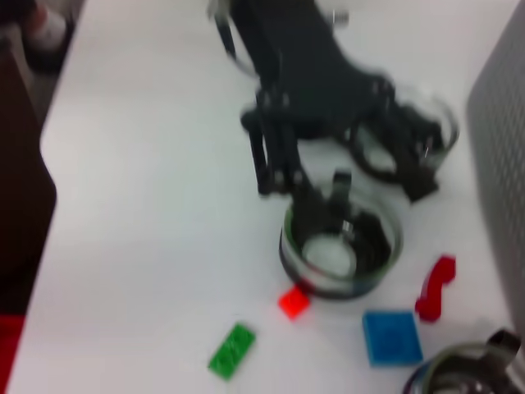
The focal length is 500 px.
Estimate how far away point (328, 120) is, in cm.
26.1
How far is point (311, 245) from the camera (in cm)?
36.0
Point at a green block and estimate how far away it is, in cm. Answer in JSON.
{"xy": [226, 359], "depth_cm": 30.5}
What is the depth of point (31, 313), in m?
0.320
